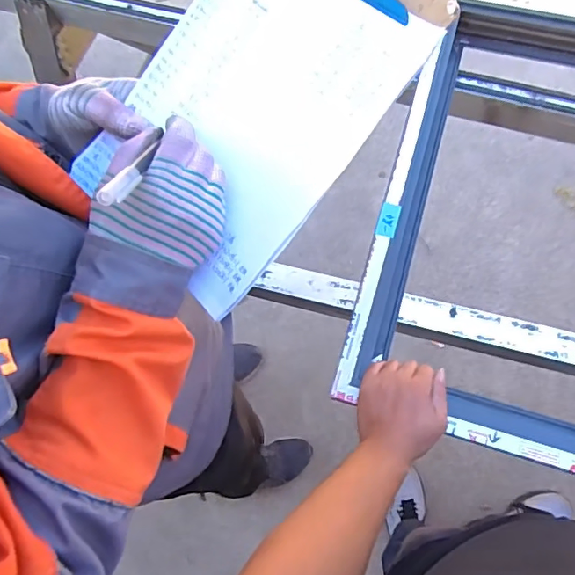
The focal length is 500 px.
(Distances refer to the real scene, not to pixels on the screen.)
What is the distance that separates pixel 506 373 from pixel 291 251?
72.3cm

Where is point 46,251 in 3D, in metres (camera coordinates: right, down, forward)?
(-0.172, -0.028, 0.369)

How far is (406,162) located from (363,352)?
0.940 feet

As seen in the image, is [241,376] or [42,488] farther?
[241,376]

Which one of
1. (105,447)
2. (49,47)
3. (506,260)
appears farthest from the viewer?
(506,260)

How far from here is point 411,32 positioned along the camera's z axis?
1.221 ft

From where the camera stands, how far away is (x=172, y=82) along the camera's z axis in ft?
1.442

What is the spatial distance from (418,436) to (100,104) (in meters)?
0.480

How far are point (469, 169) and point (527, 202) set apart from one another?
0.212 meters

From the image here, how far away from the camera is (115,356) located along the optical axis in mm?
357

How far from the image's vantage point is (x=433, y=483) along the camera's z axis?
4.370 ft

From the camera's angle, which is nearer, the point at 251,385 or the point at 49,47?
the point at 49,47

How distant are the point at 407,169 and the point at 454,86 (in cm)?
23.3

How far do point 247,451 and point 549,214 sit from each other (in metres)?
1.202

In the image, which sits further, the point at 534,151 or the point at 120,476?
the point at 534,151

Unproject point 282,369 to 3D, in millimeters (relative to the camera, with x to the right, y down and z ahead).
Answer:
(-10, 231, 1472)

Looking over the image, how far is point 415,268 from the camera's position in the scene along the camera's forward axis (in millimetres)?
1454

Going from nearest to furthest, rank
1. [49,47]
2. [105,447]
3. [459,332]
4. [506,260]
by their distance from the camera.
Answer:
[105,447]
[459,332]
[49,47]
[506,260]

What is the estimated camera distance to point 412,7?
0.376 metres

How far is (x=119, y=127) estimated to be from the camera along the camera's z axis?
433 mm

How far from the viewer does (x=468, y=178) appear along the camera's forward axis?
157.0 cm

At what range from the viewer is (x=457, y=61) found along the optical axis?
0.821 m

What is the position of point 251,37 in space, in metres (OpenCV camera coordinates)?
(-0.031, -0.218, 0.414)
